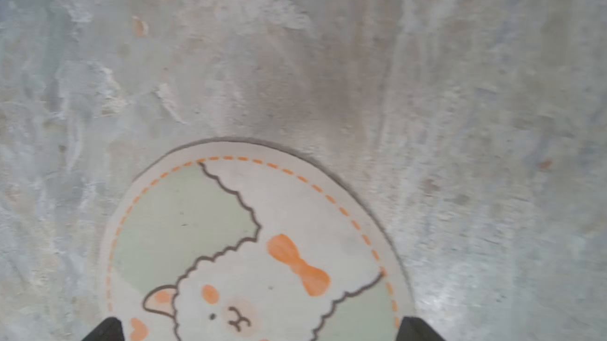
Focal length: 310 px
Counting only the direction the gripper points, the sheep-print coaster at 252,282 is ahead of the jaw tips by 6 centimeters.
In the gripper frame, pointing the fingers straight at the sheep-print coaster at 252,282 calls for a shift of 1 centimeter left and 5 centimeters down.
